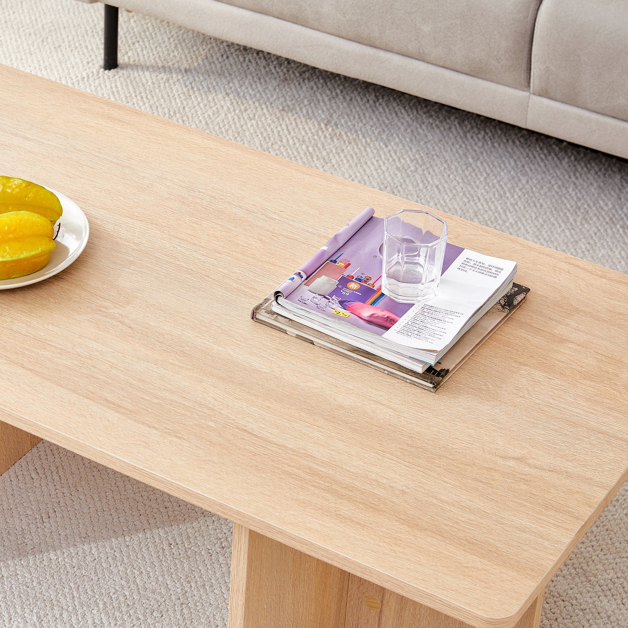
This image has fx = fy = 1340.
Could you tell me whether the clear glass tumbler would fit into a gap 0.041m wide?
No.
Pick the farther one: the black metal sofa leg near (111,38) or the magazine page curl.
The black metal sofa leg.
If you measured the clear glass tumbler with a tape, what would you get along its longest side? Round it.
0.1m.
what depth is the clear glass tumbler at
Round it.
1.5m.
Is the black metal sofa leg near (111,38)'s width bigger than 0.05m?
No.
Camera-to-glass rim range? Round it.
1.5m.
